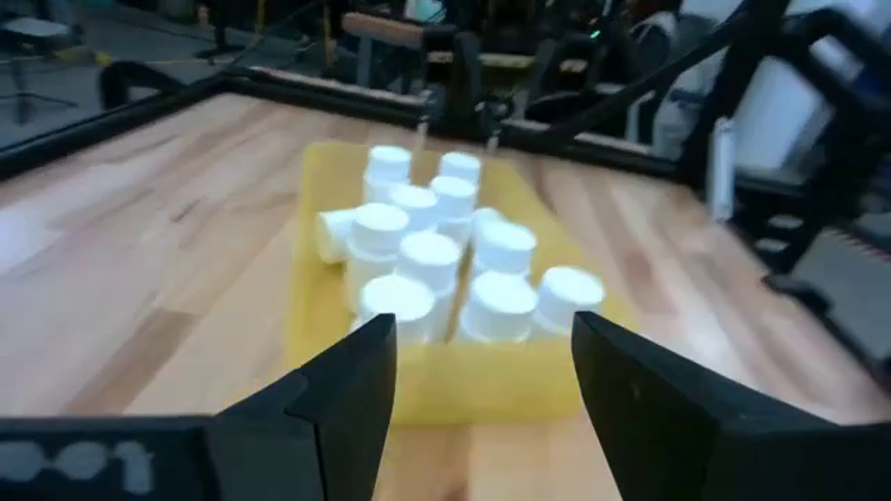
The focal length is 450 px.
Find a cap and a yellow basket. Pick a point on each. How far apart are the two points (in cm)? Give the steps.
Cap: pixel (379, 217), depth ~ 28.5 cm
Yellow basket: pixel (465, 383), depth ~ 22.9 cm
Difference across the image ~ 10.3 cm
Depth difference = 28.5 - 22.9 = 5.6 cm
Straight-line distance = sqrt(difference across the image**2 + depth difference**2) = sqrt(10.3**2 + 5.6**2) = 11.7 cm
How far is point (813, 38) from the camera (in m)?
0.654
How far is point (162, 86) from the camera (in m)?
0.578
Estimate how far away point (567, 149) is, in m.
0.692
